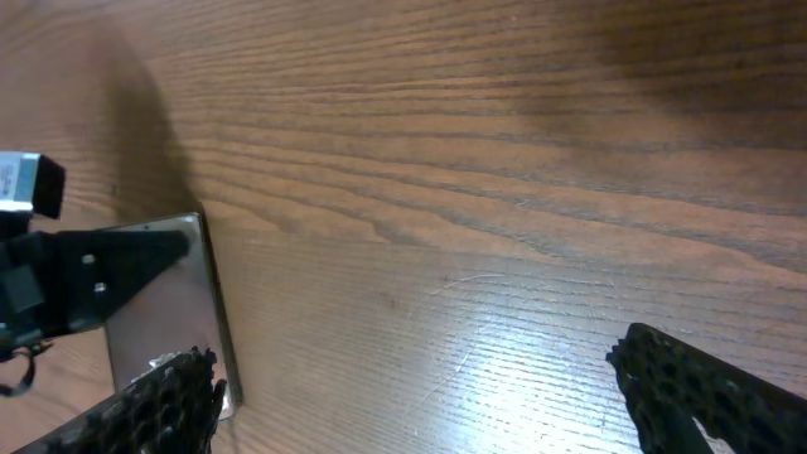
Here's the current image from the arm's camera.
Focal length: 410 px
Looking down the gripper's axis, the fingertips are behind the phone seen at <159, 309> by 0.191 metres.
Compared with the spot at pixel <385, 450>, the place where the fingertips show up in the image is higher.
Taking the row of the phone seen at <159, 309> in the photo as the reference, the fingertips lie below it.
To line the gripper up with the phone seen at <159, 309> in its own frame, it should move 0.191 metres to the left and 0.123 metres down.
